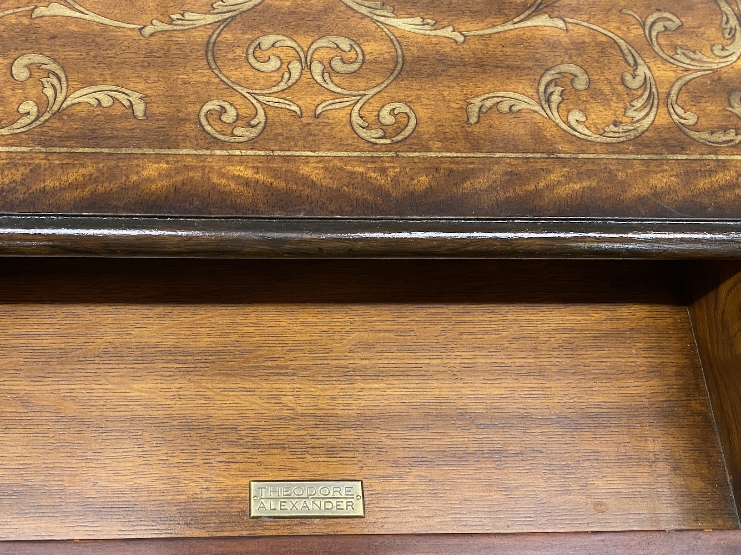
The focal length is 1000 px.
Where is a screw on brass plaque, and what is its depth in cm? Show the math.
Location: (307, 498)
Edges: (251, 498), (363, 498)
Apparent size = 363 - 251 = 112 px
Real size ≈ 5.3 cm
Depth = focal length · real size / apparent size = 1000 · 5.3 / 112 = 47.3 cm
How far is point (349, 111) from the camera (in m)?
0.465
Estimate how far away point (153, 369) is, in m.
0.502
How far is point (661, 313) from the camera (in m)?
0.528
